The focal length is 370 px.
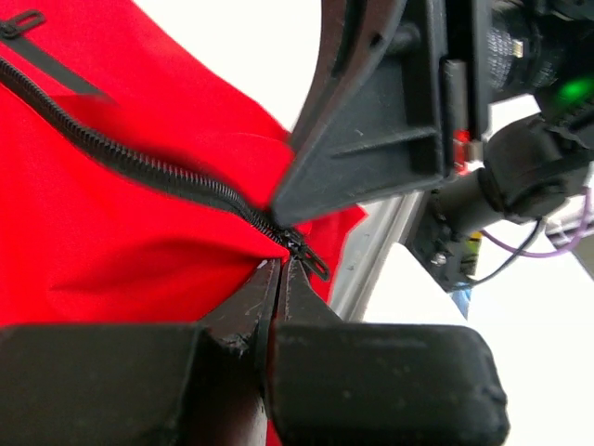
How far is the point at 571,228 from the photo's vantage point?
2.025 ft

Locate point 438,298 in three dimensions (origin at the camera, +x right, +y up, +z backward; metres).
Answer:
(0.139, -0.071, -0.358)

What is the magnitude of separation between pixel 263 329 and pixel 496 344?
0.403 metres

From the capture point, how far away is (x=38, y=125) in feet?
0.638

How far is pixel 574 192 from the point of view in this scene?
32.4 cm

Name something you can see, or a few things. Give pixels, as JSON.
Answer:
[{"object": "little zipper slider", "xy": [307, 251]}]

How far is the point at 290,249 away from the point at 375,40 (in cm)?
8.9

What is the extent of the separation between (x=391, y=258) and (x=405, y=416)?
0.316m

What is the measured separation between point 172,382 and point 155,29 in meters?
0.315

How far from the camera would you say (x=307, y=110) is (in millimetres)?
169

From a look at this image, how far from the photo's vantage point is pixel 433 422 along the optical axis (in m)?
0.029

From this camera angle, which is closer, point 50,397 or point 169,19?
point 50,397

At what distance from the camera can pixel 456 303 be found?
1.241ft

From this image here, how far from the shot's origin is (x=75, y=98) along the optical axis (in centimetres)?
22.8

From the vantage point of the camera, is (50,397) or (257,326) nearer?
(50,397)

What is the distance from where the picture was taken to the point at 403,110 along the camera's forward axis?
0.155m

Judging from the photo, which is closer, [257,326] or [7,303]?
[257,326]

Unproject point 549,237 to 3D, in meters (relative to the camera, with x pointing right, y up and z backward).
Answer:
(0.455, -0.020, -0.649)
